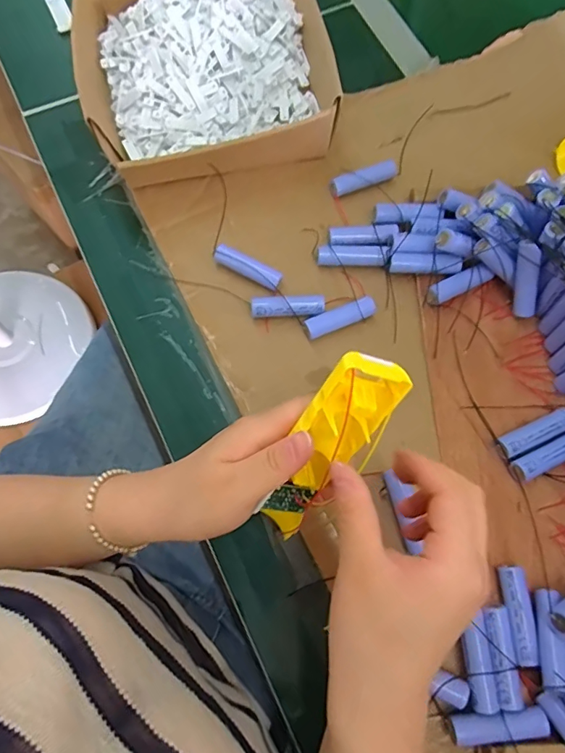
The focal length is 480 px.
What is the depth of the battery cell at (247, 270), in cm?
44.7
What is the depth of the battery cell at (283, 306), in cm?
44.1
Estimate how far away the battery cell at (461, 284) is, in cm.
43.8
